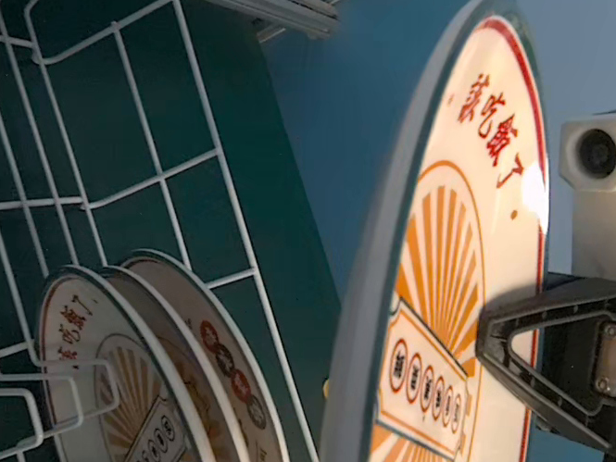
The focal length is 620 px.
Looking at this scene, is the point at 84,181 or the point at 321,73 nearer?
the point at 84,181

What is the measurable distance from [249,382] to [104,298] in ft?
0.296

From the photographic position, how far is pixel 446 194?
174 mm

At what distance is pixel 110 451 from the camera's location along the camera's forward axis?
37.8 cm

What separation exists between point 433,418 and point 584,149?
0.518 ft

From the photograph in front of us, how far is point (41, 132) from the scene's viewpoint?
443 millimetres

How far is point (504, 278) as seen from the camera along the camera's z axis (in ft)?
0.764

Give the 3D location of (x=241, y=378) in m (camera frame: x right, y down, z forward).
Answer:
(-0.031, 0.065, 0.299)

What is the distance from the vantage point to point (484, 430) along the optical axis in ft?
0.752

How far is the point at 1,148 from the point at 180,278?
17.4 centimetres

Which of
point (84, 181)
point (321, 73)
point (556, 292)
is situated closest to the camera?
point (556, 292)

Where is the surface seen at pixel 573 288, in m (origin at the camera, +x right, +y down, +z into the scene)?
(0.110, 0.022, 0.252)

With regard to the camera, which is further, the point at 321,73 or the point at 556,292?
the point at 321,73

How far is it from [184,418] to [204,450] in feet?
0.050

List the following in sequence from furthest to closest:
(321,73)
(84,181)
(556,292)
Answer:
(321,73), (84,181), (556,292)

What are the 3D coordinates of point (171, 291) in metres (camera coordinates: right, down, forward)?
(-0.069, 0.029, 0.322)

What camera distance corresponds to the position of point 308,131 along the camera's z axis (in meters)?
0.818

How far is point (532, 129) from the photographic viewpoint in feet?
0.696

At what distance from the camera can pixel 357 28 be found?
2.553 feet

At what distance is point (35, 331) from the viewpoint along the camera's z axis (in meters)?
0.398

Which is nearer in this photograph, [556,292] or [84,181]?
[556,292]

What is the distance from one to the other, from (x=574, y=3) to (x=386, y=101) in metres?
0.238

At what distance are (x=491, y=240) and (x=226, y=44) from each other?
553mm
